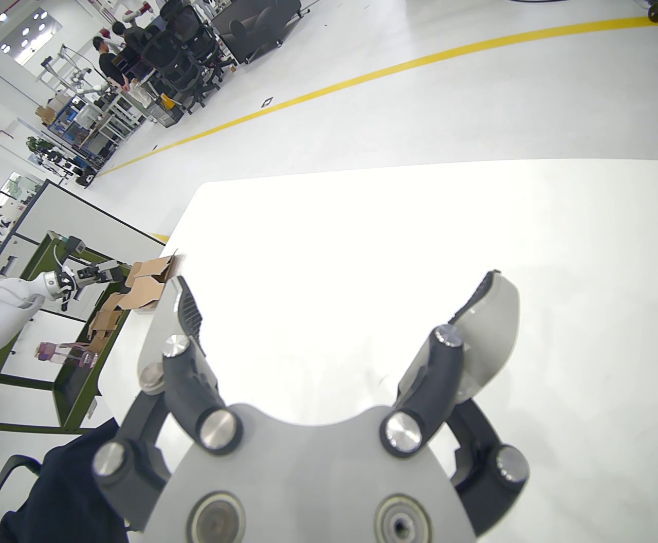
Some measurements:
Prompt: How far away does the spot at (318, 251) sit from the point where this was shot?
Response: Estimated at 39.7 cm.

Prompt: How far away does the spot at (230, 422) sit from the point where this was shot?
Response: Estimated at 5.6 cm.

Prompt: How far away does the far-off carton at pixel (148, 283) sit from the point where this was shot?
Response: Estimated at 58.1 cm.

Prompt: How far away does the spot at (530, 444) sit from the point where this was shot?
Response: Estimated at 18.5 cm.

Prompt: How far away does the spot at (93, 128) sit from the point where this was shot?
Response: Estimated at 411.7 cm.

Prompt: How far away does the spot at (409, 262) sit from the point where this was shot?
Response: Estimated at 31.2 cm.

